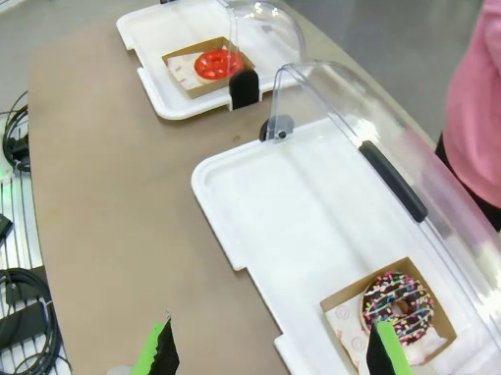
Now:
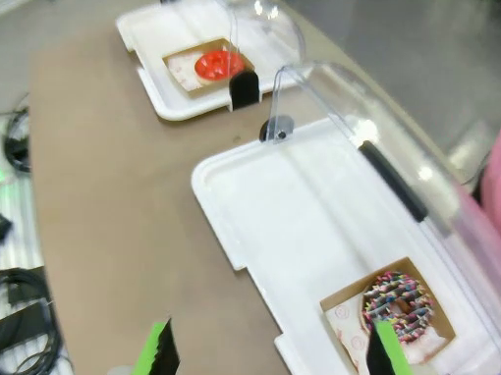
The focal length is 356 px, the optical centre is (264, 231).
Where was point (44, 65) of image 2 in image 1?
[43, 64]
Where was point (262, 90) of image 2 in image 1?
[262, 90]
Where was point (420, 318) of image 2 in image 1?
[422, 319]
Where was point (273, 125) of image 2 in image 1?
[273, 124]
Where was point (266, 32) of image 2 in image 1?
[266, 32]
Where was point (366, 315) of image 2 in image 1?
[367, 316]
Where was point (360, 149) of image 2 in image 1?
[360, 149]
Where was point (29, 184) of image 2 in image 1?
[30, 183]
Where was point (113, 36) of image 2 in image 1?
[113, 36]
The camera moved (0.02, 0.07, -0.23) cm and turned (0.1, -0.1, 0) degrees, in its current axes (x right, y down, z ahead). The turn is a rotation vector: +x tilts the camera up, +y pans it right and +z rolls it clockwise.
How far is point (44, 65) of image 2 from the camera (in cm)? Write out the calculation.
Same point in image 1: (43, 64)
Lens distortion: too large to triangulate
Estimated depth ≈ 68.9 cm
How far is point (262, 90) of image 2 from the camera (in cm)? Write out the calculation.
Same point in image 1: (262, 90)
Lens distortion: too large to triangulate
Estimated depth ≈ 60.9 cm
